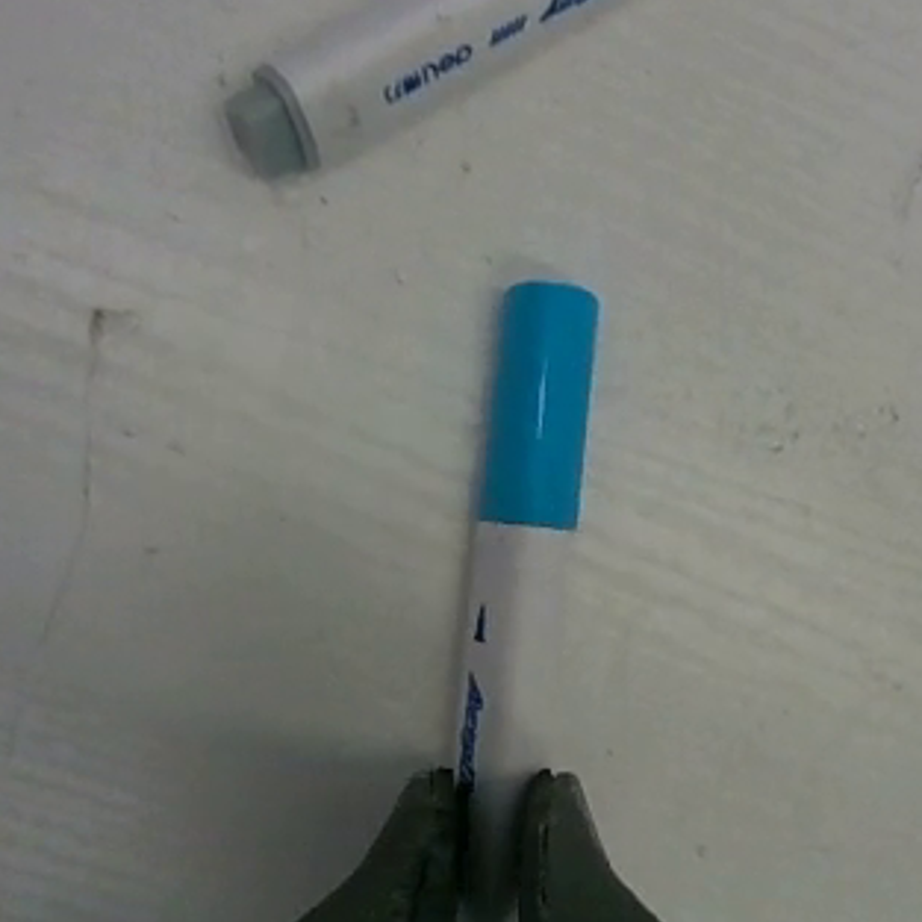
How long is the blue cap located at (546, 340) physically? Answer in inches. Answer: 1.2 inches, roughly.
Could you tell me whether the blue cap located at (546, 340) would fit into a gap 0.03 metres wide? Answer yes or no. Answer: Yes.
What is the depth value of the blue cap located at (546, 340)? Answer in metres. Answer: Close to 0.143 metres.
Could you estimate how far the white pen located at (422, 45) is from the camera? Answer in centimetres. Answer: Approximately 13.8 centimetres.
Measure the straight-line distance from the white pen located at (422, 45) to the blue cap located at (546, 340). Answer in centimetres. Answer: Straight line: 3.8 centimetres.
